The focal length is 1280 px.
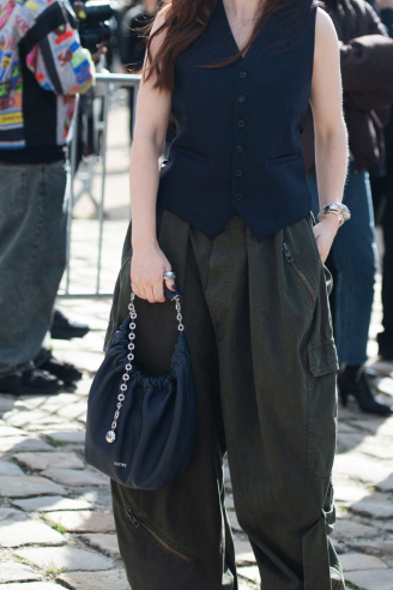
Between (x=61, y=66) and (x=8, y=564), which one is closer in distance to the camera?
(x=8, y=564)

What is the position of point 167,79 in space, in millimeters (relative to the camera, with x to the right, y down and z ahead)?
(-73, -532, 3160)

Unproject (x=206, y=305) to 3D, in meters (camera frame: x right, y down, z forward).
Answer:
(0.03, 0.03, 3.17)

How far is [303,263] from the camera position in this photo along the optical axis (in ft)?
10.3

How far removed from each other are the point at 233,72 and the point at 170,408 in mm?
829

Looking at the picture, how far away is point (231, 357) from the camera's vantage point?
3.14 metres

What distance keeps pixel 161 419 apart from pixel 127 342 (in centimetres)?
23

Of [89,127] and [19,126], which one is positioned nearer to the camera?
[19,126]

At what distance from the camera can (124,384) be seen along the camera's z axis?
3.13 meters

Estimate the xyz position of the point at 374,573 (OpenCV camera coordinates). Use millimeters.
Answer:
(554, 867, 3992)

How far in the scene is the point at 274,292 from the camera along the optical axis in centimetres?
309

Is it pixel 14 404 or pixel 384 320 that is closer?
pixel 14 404

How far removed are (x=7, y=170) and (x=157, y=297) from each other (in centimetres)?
264

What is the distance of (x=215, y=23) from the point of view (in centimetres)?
318

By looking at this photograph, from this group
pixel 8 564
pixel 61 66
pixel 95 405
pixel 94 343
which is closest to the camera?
pixel 95 405

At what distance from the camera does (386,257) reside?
7112mm

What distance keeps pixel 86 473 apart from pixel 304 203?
6.34 feet

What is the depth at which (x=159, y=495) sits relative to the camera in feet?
10.6

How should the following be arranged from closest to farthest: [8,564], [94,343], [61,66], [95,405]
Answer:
[95,405], [8,564], [61,66], [94,343]

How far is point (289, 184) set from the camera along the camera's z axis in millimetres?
3144

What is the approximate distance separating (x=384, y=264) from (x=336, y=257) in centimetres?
134

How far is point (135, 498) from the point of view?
128 inches

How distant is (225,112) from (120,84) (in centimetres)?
395
